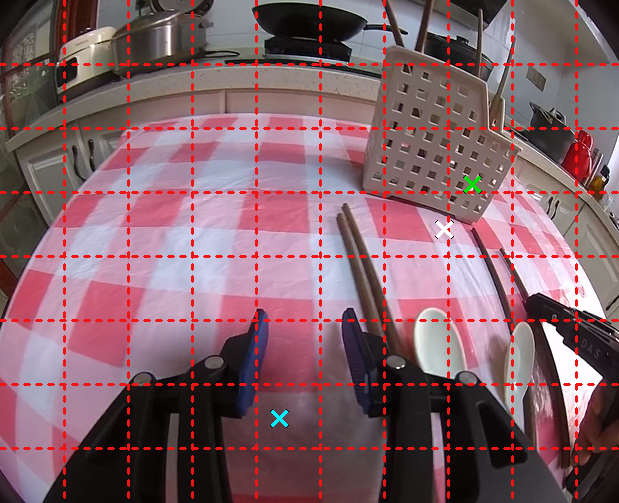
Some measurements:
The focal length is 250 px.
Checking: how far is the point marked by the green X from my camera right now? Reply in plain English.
The point marked by the green X sits about 201 mm away.
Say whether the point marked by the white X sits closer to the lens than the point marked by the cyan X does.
No.
